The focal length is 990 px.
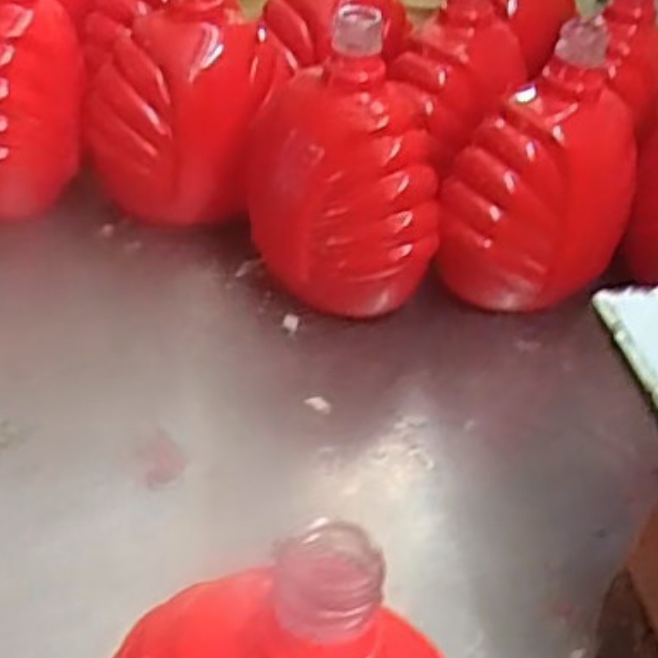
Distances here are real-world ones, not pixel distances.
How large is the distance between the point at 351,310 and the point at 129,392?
0.139m

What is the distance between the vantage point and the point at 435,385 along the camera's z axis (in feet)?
1.808

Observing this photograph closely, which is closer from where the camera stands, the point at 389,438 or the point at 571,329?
the point at 389,438

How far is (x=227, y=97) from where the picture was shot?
0.618m

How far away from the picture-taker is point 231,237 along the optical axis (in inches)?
24.76

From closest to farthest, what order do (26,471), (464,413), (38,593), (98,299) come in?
(38,593)
(26,471)
(464,413)
(98,299)

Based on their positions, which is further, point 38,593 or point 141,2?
point 141,2

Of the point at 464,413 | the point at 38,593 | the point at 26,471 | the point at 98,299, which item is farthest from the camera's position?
the point at 98,299

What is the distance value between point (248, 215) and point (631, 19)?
0.900ft

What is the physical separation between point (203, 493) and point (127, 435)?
2.14 inches

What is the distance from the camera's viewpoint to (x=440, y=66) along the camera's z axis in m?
0.614

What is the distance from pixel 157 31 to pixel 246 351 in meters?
0.205

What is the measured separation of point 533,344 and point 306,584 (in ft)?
1.205

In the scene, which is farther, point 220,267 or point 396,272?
point 220,267

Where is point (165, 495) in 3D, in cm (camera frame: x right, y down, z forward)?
(-7.8, 8.0, 47.3)

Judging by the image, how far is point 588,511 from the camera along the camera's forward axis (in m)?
0.483

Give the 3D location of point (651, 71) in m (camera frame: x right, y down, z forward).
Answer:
(0.210, -0.168, 0.643)

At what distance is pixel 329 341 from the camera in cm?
57.4

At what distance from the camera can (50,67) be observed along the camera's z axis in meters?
0.596

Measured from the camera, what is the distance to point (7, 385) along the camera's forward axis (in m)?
0.520

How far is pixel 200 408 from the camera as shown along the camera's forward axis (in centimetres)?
52.3

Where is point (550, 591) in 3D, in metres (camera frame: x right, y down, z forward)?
(0.099, 0.117, 0.445)

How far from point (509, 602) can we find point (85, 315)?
0.292 meters
